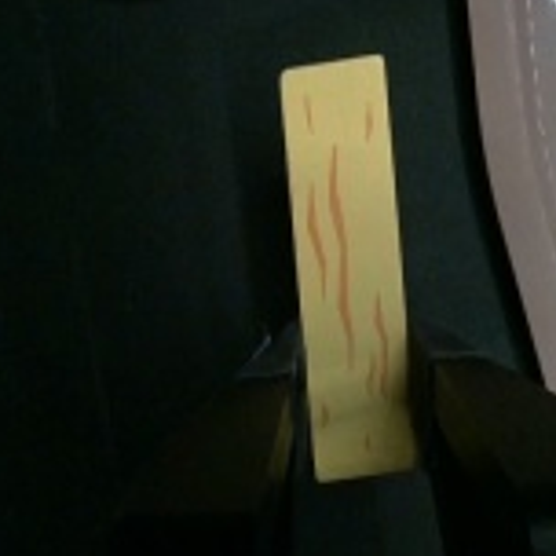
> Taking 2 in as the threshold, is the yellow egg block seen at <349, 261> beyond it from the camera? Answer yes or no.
yes
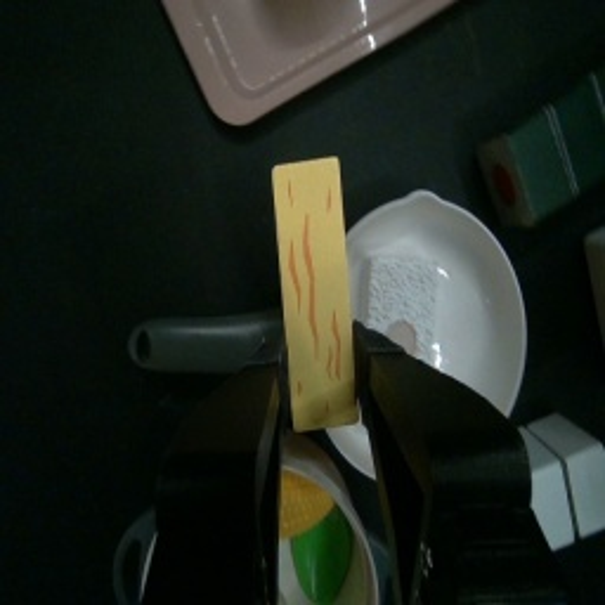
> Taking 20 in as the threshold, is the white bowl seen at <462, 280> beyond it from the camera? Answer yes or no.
no
